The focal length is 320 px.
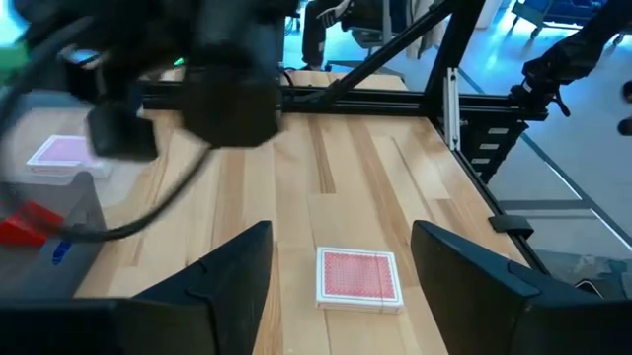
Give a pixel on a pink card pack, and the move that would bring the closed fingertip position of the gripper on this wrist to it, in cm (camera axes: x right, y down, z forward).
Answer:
(357, 278), offset (3.3, 8.7, 23.7)

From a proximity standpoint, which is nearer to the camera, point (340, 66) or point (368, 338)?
point (368, 338)

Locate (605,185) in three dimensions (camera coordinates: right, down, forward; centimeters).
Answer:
(176.1, 3.4, 193.6)

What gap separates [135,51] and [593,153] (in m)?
2.832

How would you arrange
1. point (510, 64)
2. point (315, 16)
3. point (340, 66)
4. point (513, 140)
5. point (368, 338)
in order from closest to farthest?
point (368, 338)
point (513, 140)
point (315, 16)
point (340, 66)
point (510, 64)

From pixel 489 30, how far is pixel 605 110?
1.644 metres

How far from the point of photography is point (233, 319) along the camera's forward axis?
0.228ft

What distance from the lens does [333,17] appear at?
2.022 metres

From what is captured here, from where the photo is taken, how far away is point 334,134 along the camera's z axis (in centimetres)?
57.3

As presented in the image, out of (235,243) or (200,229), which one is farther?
(200,229)

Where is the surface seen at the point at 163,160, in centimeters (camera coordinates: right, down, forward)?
(-23.0, -3.0, 47.5)

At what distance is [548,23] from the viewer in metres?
3.452

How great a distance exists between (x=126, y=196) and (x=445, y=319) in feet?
1.432

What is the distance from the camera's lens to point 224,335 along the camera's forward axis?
65mm

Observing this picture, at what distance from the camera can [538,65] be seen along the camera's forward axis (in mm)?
632

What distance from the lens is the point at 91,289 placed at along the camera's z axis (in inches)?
12.66

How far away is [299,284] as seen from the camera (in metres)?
0.353

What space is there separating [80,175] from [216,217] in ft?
0.496
